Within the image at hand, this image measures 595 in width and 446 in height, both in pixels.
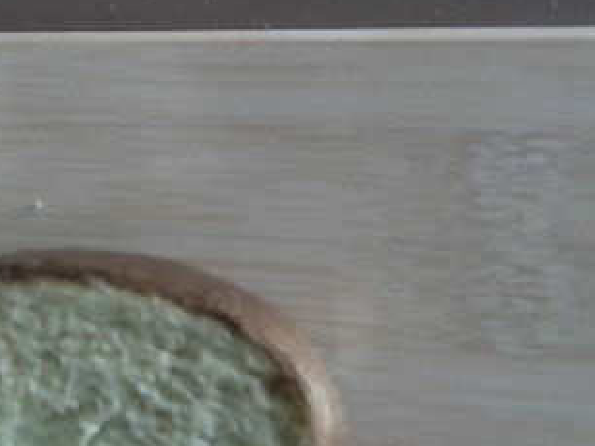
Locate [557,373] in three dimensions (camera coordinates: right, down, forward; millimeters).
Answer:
(45, 26, 160)

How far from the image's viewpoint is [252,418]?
5.71 inches

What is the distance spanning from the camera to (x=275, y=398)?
0.14 m

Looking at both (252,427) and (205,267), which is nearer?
(252,427)

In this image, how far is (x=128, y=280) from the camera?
0.15m

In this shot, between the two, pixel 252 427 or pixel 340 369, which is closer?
pixel 252 427

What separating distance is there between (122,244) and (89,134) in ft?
0.07

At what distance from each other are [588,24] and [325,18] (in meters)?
0.05

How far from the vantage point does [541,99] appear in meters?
0.15

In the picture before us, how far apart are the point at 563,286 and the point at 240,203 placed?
58 millimetres

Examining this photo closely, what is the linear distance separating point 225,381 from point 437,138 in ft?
0.18

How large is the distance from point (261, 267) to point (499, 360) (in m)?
0.04

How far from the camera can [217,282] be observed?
6.28 inches

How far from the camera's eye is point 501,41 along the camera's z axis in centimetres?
15.1

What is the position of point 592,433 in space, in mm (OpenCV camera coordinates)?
(51, 36, 161)

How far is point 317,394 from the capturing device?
145mm

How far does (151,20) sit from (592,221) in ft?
0.30

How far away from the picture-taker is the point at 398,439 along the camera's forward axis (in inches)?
6.55

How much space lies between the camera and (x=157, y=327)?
14.6cm

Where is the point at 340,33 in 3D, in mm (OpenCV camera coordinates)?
(8, -33, 156)
